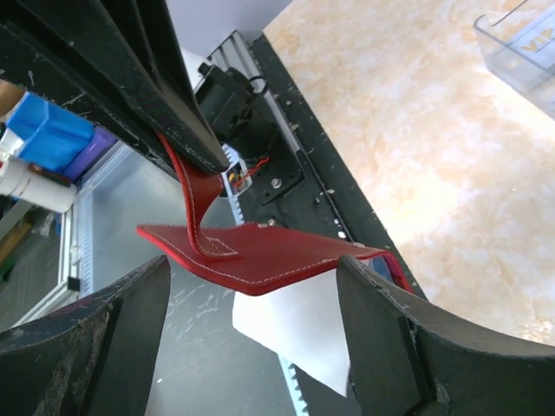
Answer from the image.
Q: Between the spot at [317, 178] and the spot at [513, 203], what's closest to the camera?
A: spot at [513, 203]
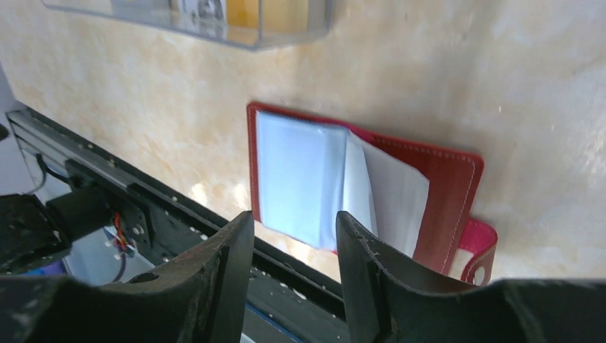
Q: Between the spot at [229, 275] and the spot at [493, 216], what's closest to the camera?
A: spot at [229, 275]
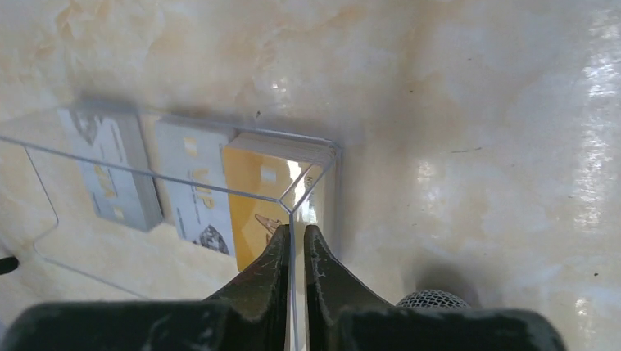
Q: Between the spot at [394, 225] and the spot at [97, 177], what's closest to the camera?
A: spot at [394, 225]
